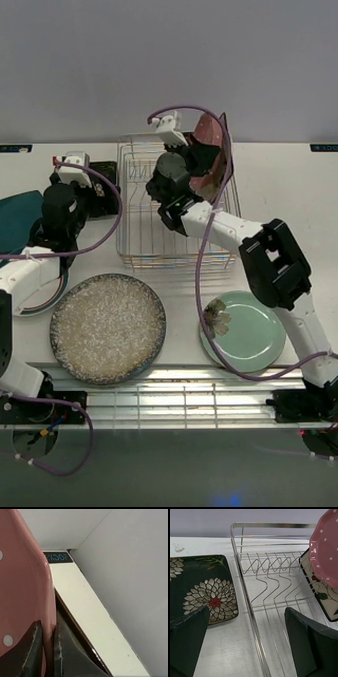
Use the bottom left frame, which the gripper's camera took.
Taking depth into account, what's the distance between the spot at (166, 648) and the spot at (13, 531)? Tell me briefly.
Roughly 55.3cm.

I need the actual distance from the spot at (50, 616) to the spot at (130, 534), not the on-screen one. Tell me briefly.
Approximately 54.5cm.

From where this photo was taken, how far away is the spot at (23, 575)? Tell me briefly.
I'd say 14.4cm.

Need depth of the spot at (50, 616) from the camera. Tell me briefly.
It's roughly 13.1cm from the lens.

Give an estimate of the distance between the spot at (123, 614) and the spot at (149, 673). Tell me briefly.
About 14.7cm apart.

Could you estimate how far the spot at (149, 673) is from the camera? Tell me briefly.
It's 65.8cm away.

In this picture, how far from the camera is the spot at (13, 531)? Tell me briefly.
Depth: 14.6cm.

